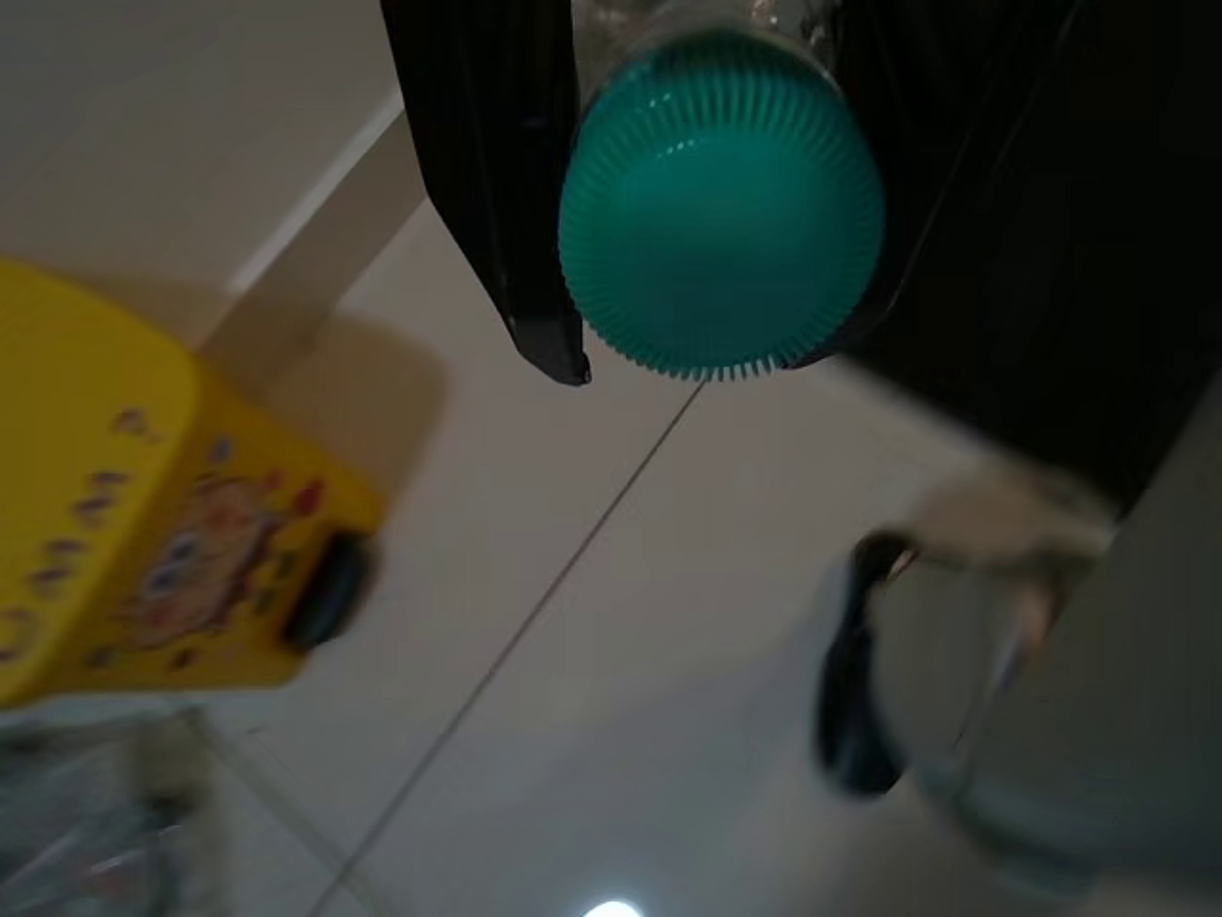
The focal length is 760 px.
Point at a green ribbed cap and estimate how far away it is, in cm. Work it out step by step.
Location: (720, 199)
Edges: (673, 376), (775, 45)
Size in the image = √((775 - 673)² + (376 - 45)²) = 346 px
Physical size ≈ 3.0 cm
Distance from the camera = focal length · physical size / size in the image = 760 · 3.0 / 346 = 6.6 cm
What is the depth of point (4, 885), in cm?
43.6
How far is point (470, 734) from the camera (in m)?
0.565
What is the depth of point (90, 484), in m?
0.337
